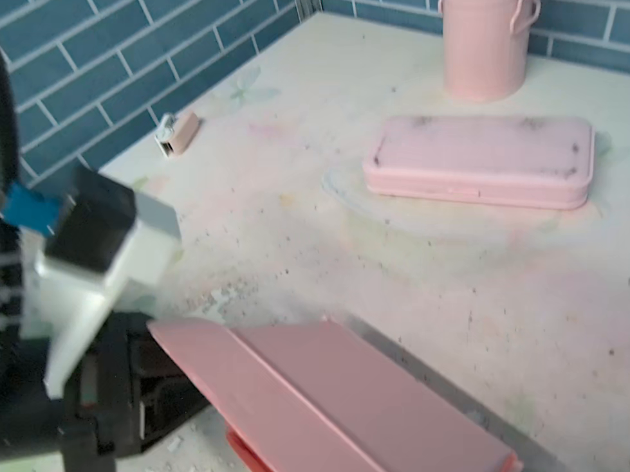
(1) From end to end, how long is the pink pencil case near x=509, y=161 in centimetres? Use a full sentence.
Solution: The estimate for the length of the pink pencil case near x=509, y=161 is 20 cm.
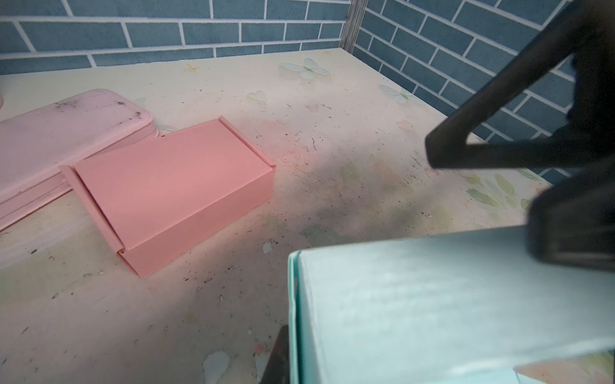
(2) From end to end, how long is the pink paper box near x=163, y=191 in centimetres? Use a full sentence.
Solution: The estimate for the length of the pink paper box near x=163, y=191 is 16 cm.
